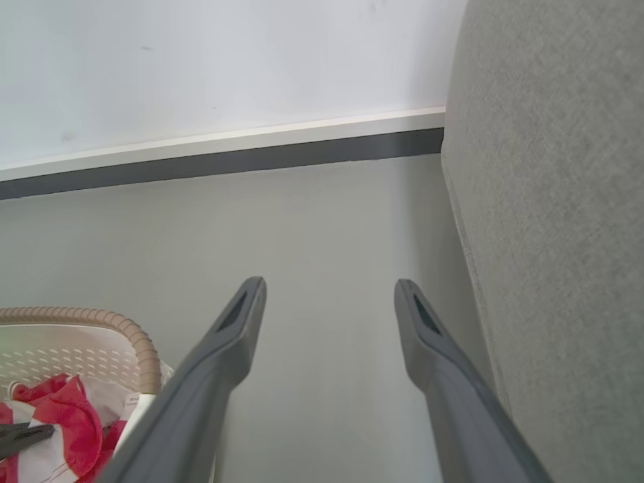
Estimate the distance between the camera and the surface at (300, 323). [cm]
35.0
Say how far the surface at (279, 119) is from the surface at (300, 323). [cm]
28.7
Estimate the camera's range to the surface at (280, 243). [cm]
42.4
